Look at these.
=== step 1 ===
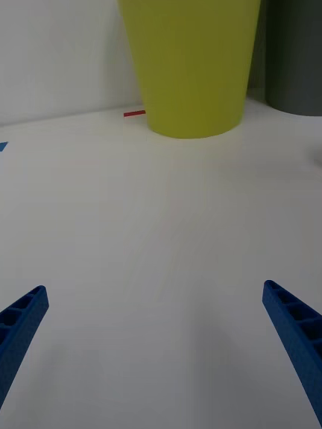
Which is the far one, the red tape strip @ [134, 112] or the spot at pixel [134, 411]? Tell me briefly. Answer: the red tape strip @ [134, 112]
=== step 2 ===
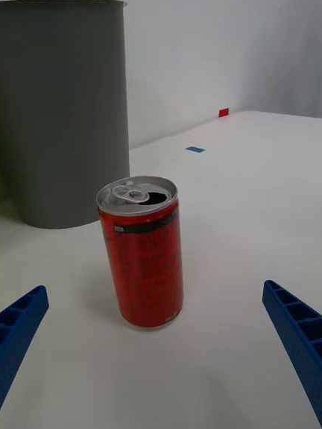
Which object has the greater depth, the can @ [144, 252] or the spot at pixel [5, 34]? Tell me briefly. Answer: The spot at pixel [5, 34], I'd say.
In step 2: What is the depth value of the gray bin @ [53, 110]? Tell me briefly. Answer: The depth is 27.9cm.
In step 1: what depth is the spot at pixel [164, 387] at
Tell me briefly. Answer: Looks like 18.0cm.
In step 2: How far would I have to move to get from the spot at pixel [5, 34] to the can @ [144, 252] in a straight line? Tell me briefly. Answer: Looks like 21.3cm.
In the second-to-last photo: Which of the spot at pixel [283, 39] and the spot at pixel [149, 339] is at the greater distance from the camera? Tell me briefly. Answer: That's the spot at pixel [283, 39].
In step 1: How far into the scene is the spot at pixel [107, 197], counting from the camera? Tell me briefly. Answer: Depth: 34.4cm.
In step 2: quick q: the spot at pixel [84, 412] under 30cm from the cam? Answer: Yes
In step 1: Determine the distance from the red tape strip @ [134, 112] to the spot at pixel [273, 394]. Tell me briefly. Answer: About 49.2cm.
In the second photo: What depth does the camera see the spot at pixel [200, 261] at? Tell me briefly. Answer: The spot at pixel [200, 261] sits about 28.4cm away.
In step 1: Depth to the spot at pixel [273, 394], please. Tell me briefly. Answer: 17.0cm, roughly.
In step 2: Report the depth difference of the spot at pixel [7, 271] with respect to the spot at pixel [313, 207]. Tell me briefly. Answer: Just about -5.9cm.
